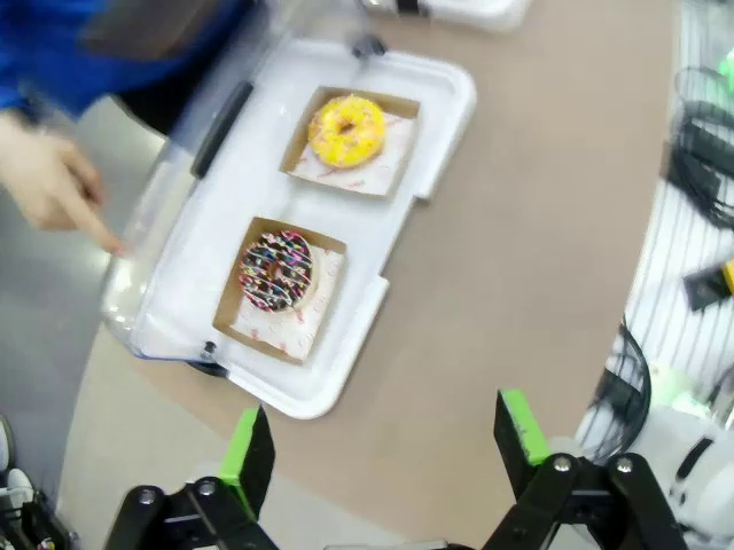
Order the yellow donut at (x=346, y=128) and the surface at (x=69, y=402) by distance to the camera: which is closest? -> the yellow donut at (x=346, y=128)
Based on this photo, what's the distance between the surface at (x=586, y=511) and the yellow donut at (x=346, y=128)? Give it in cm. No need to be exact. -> 47 centimetres
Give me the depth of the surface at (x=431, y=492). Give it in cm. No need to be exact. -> 41 centimetres
